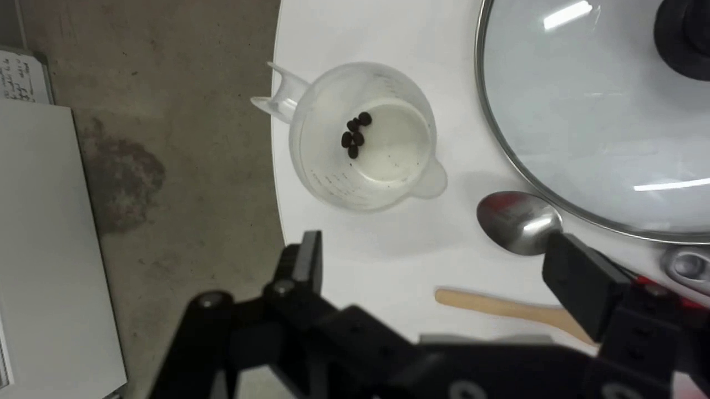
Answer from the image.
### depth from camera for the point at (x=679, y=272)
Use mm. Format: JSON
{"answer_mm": 258}

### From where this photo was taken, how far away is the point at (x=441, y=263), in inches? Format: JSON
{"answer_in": 12.3}

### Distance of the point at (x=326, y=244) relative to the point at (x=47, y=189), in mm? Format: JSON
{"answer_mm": 1227}

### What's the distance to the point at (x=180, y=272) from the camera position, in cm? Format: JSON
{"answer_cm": 126.3}

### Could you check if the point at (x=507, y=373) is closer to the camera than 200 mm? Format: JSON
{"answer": true}

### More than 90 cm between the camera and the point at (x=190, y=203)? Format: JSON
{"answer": true}

